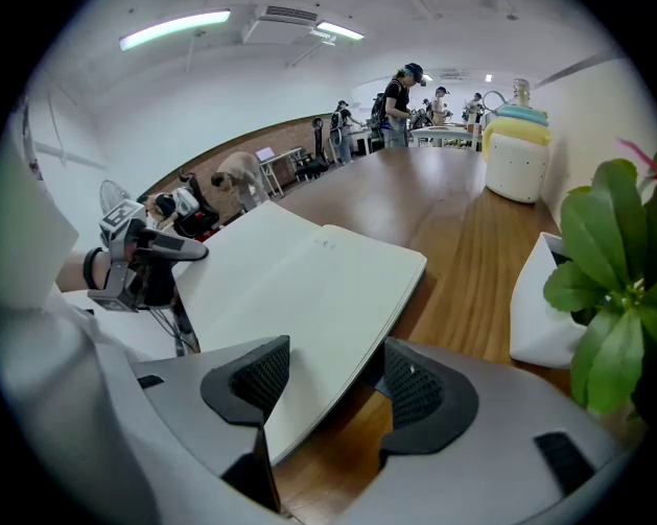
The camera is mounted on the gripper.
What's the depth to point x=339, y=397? about 90 millimeters
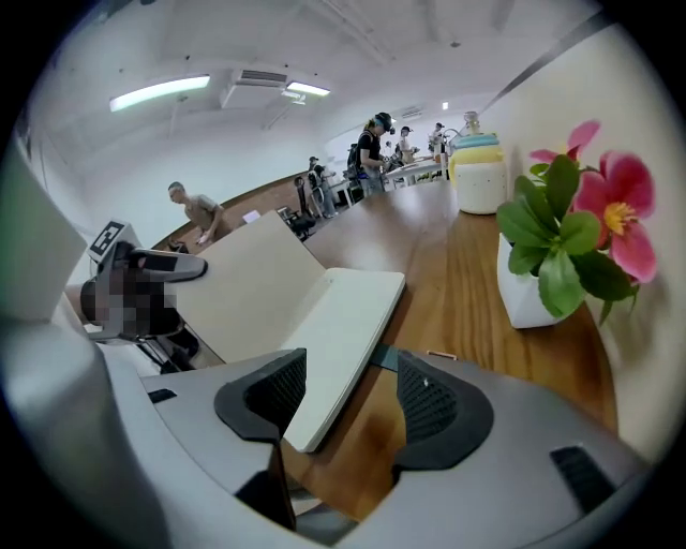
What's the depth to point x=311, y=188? about 3806 millimeters
